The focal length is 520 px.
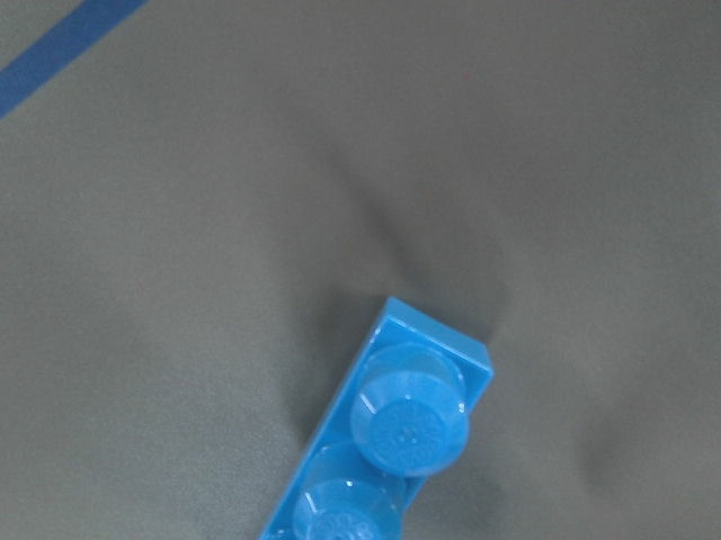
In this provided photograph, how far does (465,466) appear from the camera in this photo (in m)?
0.16

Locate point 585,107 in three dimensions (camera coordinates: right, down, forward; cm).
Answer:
(5.6, -4.1, 13.0)

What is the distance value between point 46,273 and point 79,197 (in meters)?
0.03

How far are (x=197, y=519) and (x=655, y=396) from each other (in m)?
0.14

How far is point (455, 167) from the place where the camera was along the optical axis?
0.14m

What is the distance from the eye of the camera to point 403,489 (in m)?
0.13

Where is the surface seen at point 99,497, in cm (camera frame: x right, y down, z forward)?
(-8.7, 7.5, 17.5)

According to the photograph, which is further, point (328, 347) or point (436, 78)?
point (328, 347)

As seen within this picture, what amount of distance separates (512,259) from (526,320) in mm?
18

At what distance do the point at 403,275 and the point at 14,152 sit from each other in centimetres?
11.7

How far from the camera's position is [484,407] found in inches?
5.97

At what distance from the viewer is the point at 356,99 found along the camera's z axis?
13.6cm

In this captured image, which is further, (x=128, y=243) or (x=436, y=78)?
(x=128, y=243)

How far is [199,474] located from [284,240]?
8.2cm

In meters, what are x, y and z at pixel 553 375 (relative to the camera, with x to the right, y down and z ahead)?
(0.054, 0.029, 0.147)

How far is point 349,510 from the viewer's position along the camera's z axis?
0.384ft

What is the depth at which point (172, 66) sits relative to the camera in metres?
0.14

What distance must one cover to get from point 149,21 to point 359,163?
0.219 feet

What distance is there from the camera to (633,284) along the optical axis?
0.455 ft

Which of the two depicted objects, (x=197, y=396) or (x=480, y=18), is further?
(x=197, y=396)

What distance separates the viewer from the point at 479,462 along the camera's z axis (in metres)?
0.16
